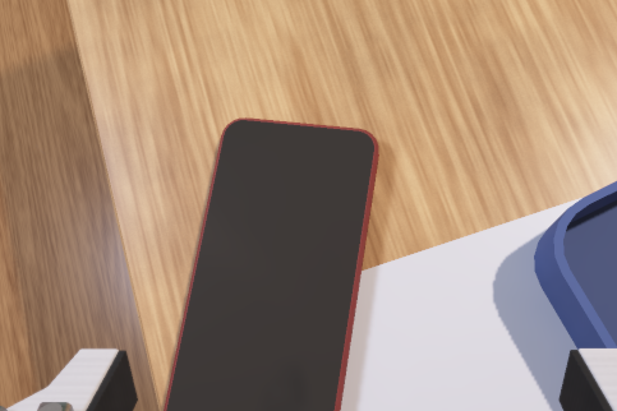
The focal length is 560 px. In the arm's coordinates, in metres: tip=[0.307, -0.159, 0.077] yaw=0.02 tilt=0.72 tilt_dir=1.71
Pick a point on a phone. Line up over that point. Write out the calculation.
Phone: pixel (272, 300)
Going straight down, the gripper lands at: (371, 373)
Gap right in the picture ≈ -0.042 m
Gap up in the picture ≈ 0.031 m
Picture right, in the arm's axes = (cos(yaw), sin(yaw)) = (cos(0.02), sin(0.02)) = (1.000, 0.020)
Picture up, in the arm's axes = (-sin(yaw), cos(yaw)) = (-0.020, 1.000)
Move = gap right · picture right + gap up · picture up = -0.042 · (1.000, 0.020) + 0.031 · (-0.020, 1.000) = (-0.043, 0.030) m
Goal = tip + move = (0.307, -0.159) + (-0.043, 0.030) = (0.264, -0.129) m
Length of the move = √((-0.043)² + 0.030²) = 0.052 m
Lined up already (within 0.02 m)? 0.052 ≥ 0.02, so no
